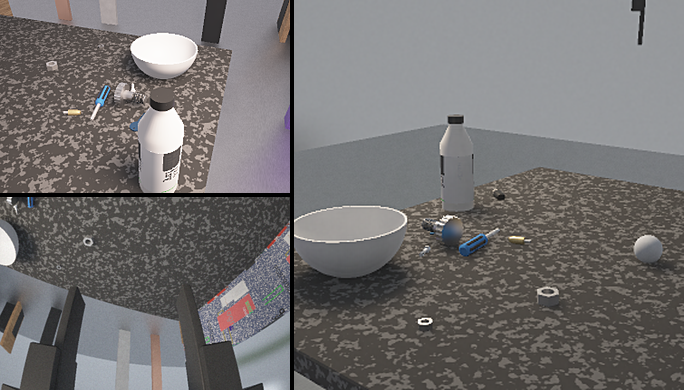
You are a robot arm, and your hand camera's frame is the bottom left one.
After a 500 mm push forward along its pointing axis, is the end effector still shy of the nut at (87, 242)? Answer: nope
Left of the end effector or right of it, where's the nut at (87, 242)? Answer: left
